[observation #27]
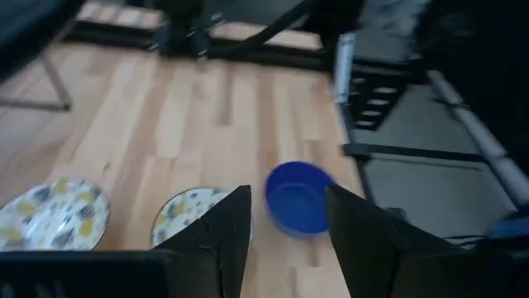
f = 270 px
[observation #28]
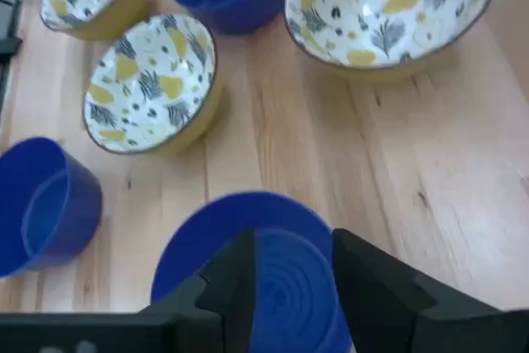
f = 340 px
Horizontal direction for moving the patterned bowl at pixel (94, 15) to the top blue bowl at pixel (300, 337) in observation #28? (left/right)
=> Right
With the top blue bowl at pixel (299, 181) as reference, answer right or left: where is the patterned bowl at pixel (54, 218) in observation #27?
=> Left
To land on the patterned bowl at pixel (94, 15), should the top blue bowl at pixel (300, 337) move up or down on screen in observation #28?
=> Up
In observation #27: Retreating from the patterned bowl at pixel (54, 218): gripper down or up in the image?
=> Up
